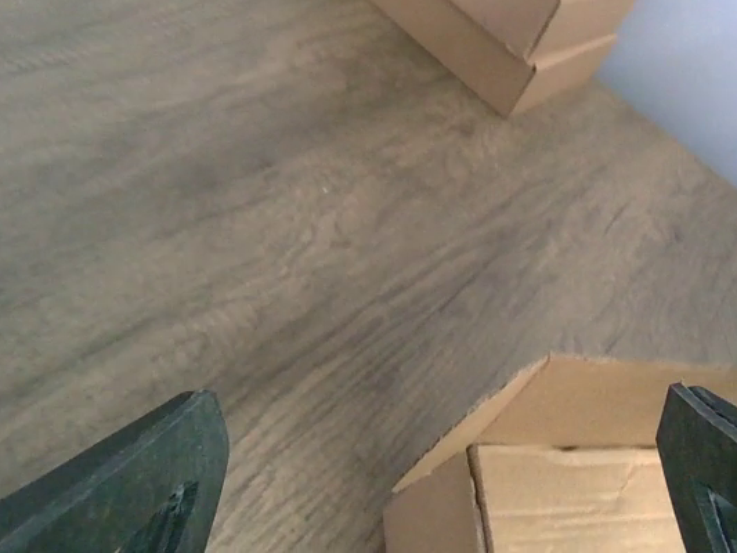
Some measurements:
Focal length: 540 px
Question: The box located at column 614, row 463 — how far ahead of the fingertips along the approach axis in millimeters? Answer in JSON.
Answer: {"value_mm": 80}

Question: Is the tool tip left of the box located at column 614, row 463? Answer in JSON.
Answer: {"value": true}

